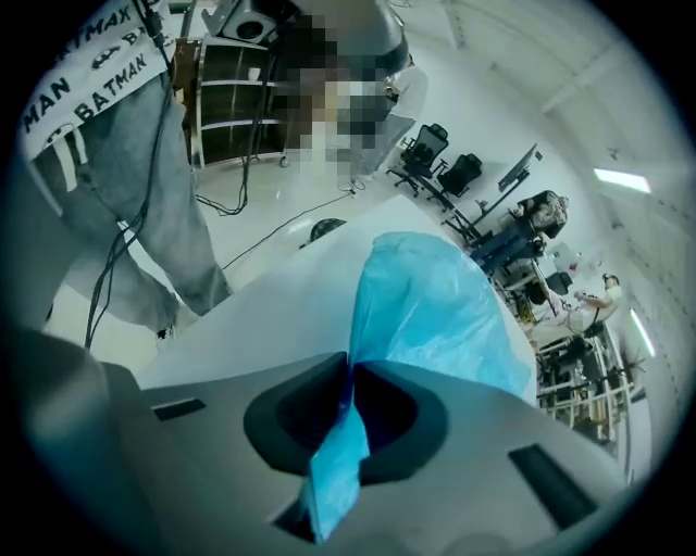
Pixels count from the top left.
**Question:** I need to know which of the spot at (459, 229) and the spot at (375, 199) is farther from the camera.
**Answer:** Between the spot at (459, 229) and the spot at (375, 199), the greater distance from the camera belongs to the spot at (459, 229).

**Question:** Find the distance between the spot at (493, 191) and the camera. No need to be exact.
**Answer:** From where the picture was taken, the spot at (493, 191) is about 2.2 m away.

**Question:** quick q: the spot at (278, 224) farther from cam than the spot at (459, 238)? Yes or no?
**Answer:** no

